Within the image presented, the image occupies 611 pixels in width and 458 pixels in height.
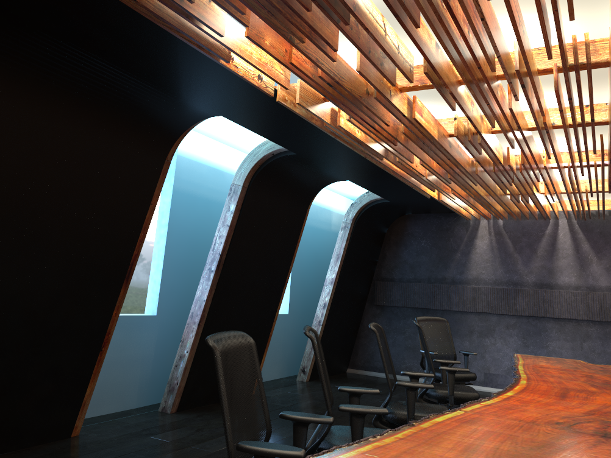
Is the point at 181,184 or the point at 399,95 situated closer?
the point at 399,95

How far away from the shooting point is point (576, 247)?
9167 millimetres

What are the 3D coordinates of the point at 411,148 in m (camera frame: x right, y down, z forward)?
(1.09, -0.82, 5.42)

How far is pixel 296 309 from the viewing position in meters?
10.1

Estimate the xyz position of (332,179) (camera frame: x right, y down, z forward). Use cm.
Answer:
(38, -71, 760)

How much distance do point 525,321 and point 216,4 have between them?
8.39 meters

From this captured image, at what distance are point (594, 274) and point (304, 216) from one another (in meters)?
4.98

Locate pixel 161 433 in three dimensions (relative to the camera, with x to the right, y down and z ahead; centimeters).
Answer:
(-143, 200, 569)

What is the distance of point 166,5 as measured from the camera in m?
2.77

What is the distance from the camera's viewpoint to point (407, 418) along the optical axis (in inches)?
174

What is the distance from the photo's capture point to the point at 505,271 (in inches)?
381

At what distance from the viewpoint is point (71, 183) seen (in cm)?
449

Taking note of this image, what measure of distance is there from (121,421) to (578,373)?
4.82 metres

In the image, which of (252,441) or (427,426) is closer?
(252,441)

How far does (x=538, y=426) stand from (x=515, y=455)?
738 millimetres

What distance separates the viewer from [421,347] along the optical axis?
292 inches

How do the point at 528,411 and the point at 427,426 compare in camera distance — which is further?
the point at 528,411

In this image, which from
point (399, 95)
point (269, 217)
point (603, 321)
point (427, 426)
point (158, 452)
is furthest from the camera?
point (603, 321)

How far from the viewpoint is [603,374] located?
5838mm

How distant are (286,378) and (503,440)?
7152mm

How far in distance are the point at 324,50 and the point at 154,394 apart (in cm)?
529

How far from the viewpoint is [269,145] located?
640 cm

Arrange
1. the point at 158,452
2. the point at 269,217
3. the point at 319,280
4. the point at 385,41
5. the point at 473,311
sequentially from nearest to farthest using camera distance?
the point at 385,41, the point at 158,452, the point at 269,217, the point at 473,311, the point at 319,280
